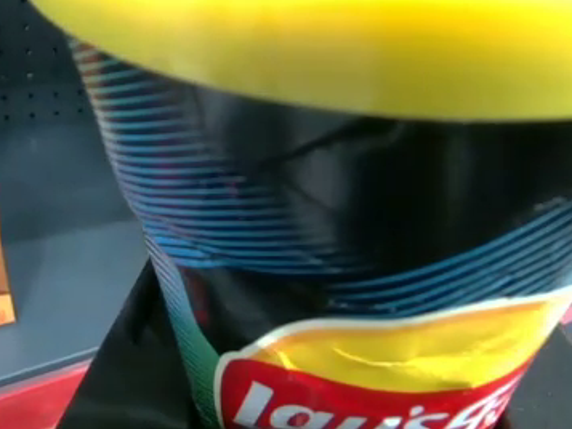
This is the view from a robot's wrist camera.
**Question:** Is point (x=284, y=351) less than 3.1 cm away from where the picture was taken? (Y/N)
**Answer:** N

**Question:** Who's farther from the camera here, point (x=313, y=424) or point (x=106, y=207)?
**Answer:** It would be point (x=106, y=207).

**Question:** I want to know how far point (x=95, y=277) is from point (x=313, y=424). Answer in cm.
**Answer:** Roughly 39 cm.

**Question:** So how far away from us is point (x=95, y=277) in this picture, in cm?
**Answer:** Looks like 42 cm.

